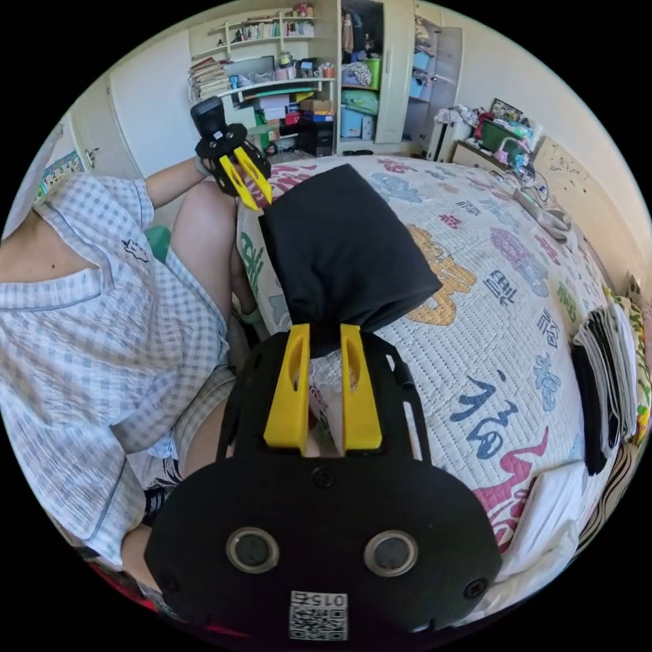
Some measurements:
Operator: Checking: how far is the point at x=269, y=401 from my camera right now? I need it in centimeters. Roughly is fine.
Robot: 7 centimeters.
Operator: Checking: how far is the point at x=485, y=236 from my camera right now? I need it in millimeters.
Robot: 280 millimeters.
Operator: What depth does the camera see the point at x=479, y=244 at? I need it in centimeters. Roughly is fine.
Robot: 27 centimeters.
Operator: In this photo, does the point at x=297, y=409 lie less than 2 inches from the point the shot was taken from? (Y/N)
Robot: N.
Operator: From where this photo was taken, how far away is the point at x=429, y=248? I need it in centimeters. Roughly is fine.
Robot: 27 centimeters.
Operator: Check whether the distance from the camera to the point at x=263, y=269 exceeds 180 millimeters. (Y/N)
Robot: Y.
